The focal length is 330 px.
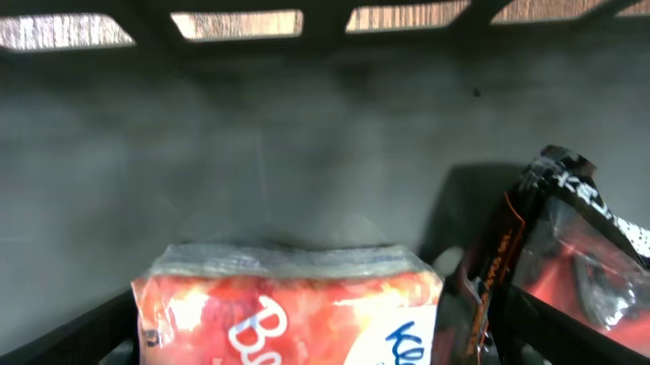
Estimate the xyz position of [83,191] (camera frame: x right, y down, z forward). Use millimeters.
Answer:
(-67, 2, 91)

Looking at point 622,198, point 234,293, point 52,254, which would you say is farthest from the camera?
point 622,198

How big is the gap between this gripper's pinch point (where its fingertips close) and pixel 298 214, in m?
0.026

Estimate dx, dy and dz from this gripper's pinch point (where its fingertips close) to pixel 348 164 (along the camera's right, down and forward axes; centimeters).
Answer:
(0.8, -3.9, 0.4)

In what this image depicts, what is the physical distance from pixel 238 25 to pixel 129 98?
36 mm

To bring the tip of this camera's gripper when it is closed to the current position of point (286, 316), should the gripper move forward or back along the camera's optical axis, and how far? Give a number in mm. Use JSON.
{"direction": "back", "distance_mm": 22}

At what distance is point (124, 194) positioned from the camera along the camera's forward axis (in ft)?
0.303

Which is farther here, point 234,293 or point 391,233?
point 391,233

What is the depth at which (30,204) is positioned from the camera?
0.090 metres

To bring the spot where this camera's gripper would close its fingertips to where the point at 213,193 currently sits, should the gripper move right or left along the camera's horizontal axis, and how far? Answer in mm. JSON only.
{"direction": "left", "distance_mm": 32}

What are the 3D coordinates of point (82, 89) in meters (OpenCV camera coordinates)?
(-0.063, -0.024, 0.085)

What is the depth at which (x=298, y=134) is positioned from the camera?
0.096 meters

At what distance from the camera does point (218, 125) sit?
0.092m

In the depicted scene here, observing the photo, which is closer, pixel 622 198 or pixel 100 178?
pixel 100 178

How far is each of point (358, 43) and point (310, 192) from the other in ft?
0.144

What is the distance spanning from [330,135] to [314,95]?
0.012 m

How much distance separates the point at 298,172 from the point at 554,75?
86mm

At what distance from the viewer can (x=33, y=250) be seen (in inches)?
3.62

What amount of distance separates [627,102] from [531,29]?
0.048 metres

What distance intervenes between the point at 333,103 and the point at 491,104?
50 millimetres

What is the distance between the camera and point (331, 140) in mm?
98

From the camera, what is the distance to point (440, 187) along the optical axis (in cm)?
10.5

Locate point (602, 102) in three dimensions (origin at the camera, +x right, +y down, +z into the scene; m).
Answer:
(0.092, -0.027, 0.108)

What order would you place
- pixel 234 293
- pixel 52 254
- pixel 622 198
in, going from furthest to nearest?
pixel 622 198 > pixel 52 254 > pixel 234 293

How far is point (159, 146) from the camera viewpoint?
0.091 m

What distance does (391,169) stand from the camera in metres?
0.102
